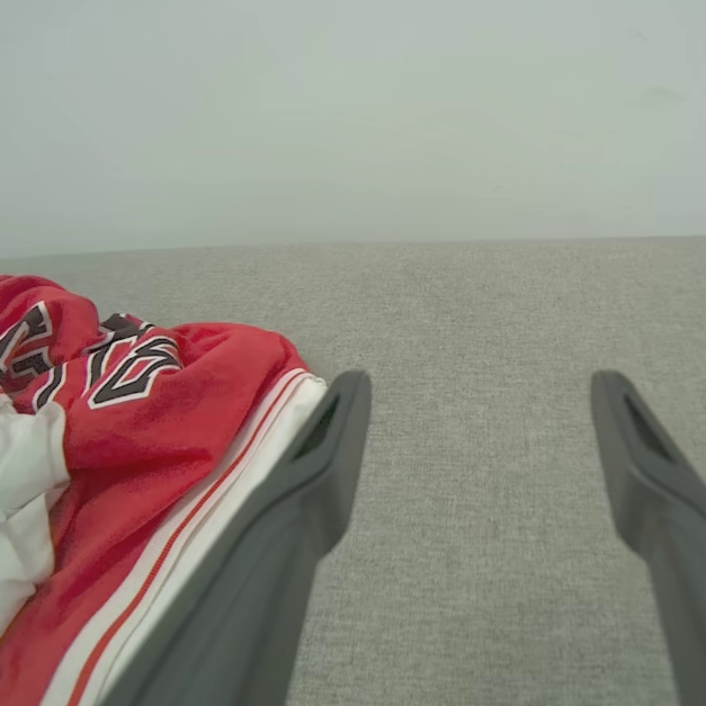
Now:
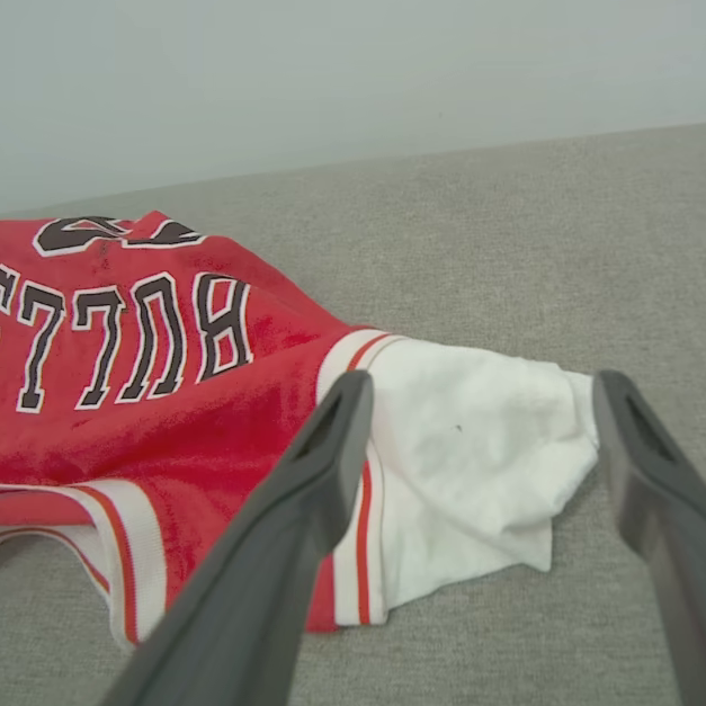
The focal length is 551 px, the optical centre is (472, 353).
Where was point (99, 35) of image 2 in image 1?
[93, 92]
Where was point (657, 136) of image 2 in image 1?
[650, 248]
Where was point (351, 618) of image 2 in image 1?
out of view
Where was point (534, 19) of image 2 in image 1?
[532, 120]
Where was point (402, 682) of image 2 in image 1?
out of view
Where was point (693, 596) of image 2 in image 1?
on the gripper
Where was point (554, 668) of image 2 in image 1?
out of view
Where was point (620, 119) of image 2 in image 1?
[612, 221]
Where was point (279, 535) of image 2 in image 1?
on the gripper
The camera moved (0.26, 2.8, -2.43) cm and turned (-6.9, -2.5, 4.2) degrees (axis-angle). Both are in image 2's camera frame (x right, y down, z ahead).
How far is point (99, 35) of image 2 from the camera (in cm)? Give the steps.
In image 1: (93, 92)
Lens distortion: too large to triangulate
Estimated depth ≈ 56.5 cm
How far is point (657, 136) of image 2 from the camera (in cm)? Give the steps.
In image 1: (650, 248)
Lens distortion: small
With the camera's turn undone = (650, 248) rotated by (6.9, 2.5, -4.2) degrees = (672, 161)
Shift in y = 161 − 136 = 25 px
Pixels from centre = 161 − 353 = -192 px
Depth = (focal length × move down − pixels from centre × move ahead) / shift = (551 × 2.8 − (-192) × (-2.43)) / 25 = (1542.8 − 466.56) / 25 = 1076.24 / 25 = 43.0 cm
